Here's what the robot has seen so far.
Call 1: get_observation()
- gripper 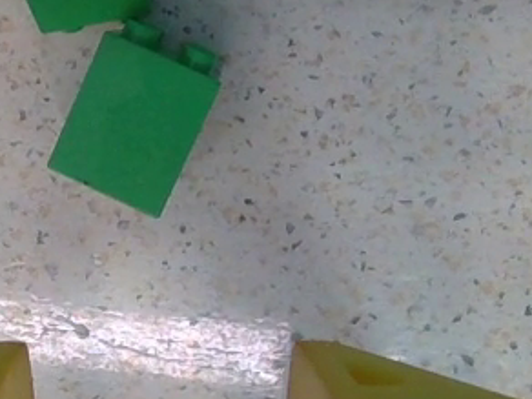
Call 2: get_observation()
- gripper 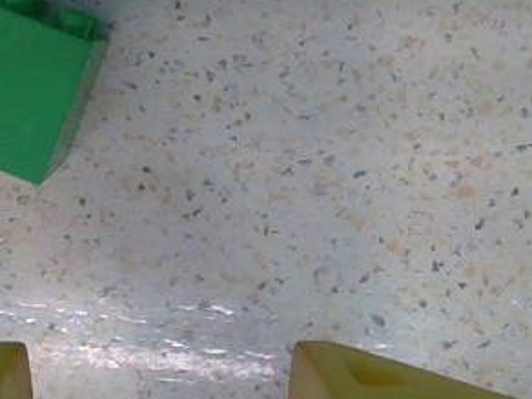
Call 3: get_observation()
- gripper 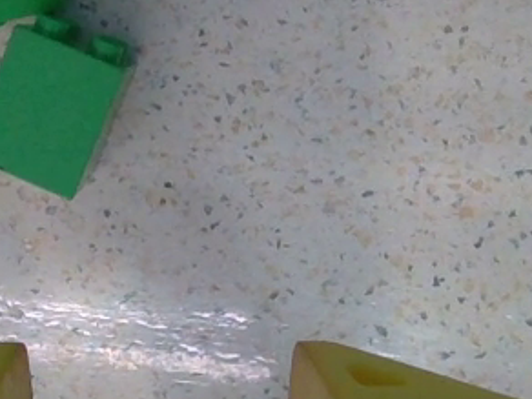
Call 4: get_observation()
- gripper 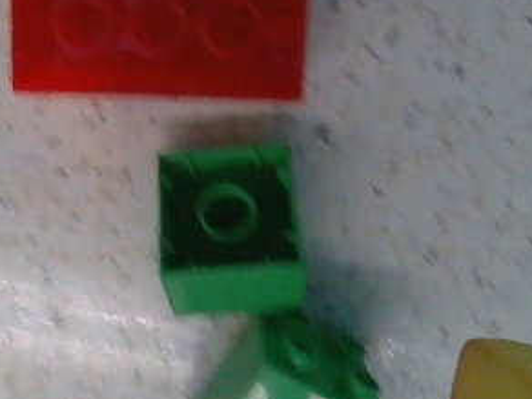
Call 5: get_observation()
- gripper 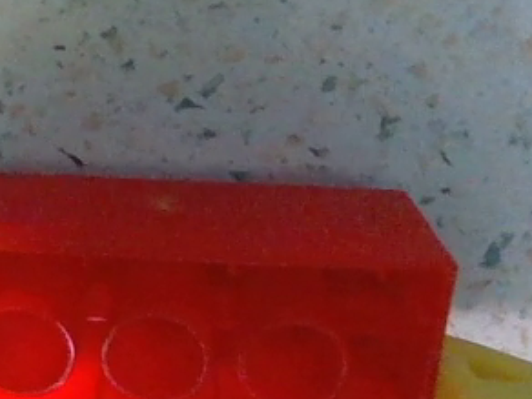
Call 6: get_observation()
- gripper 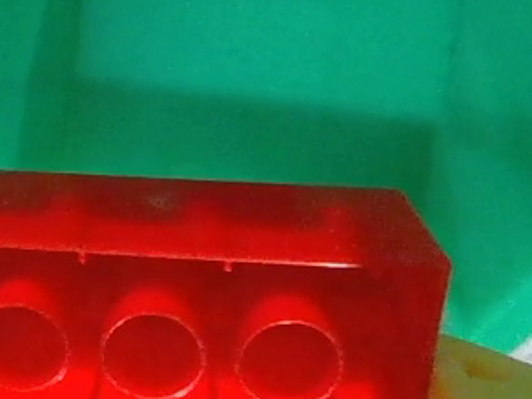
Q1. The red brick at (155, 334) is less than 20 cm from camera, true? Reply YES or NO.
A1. YES.

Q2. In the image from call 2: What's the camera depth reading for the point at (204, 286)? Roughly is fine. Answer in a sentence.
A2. The point at (204, 286) appears at a camera distance of 21 cm.

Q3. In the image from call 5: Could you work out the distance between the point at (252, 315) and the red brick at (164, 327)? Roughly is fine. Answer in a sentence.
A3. Taking depth into account, the point at (252, 315) and the red brick at (164, 327) are 1 cm apart.

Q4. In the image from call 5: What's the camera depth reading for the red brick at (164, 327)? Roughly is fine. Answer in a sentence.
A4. From where the picture was taken, the red brick at (164, 327) is about 8 cm away.

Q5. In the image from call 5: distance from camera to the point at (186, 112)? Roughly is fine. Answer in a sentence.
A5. From where the picture was taken, the point at (186, 112) is about 10 cm away.

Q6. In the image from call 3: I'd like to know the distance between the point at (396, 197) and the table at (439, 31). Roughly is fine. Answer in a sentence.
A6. Measured point to point, the point at (396, 197) and the table at (439, 31) are 5 cm apart.

